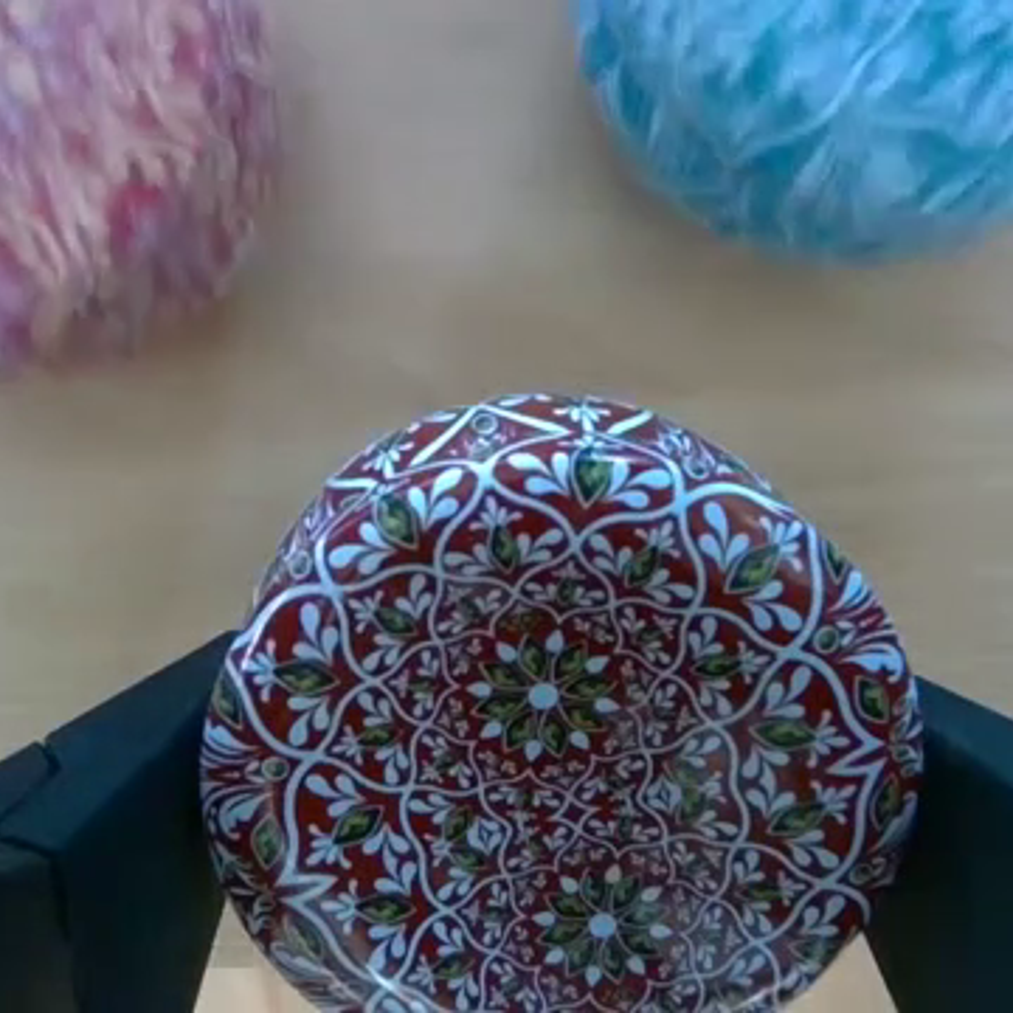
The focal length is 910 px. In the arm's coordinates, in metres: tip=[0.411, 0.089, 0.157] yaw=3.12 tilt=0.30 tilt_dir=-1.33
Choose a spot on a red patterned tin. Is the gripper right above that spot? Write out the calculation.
Red patterned tin: pixel (561, 707)
Where the gripper would land: (525, 674)
Gap right in the picture ≈ 0.002 m
Gap up in the picture ≈ 0.006 m, ignoring height (the point only appears below the landing spot because of the viewpoint)
Picture right, in the arm's axes = (cos(yaw), sin(yaw)) = (cos(3.12), sin(3.12)) = (-1.000, 0.022)
Picture up, in the arm's axes = (-sin(yaw), cos(yaw)) = (-0.022, -1.000)
Move = gap right × picture right + gap up × picture up = 0.002 × (-1.000, 0.022) + 0.006 × (-0.022, -1.000) = (-0.002, -0.006) m
New position = tip + move = (0.411, 0.089) + (-0.002, -0.006) = (0.409, 0.083) m
Distance to move = √((-0.002)² + (-0.006)²) = 0.006 m
Lined up (within 0.02 m)? 0.006 < 0.02, so yes
